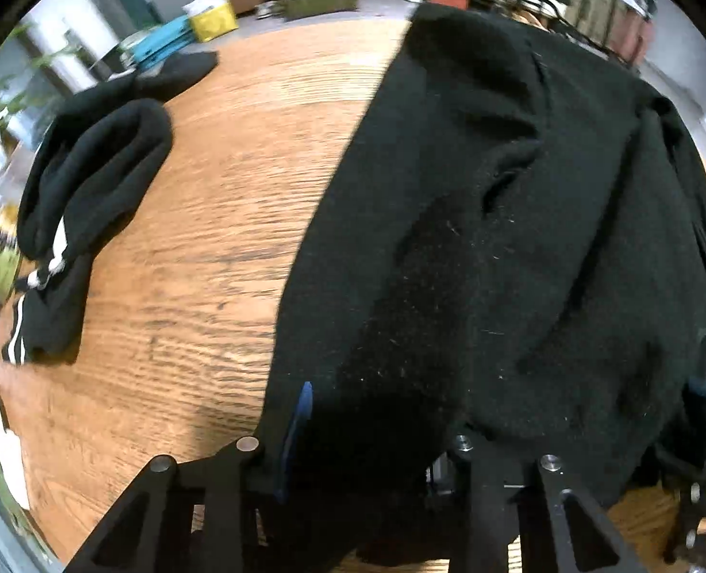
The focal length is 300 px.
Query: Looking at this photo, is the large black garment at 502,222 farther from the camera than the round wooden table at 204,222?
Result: No.
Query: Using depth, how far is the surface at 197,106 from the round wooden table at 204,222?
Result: 19.1 cm.
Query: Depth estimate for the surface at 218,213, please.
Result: 20.3 cm.
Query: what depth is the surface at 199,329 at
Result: 17.2 cm.
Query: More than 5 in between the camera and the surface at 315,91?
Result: Yes.
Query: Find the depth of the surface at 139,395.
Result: 16.0 cm.
